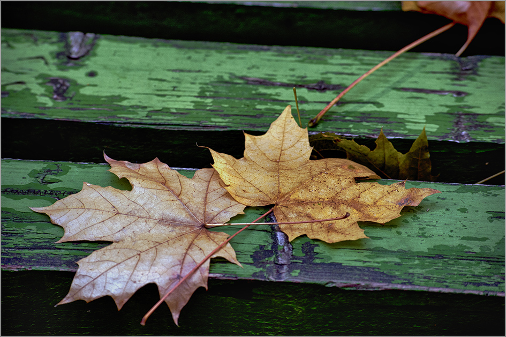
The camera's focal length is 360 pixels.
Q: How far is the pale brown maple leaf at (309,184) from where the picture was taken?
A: Close to 23.8 cm.
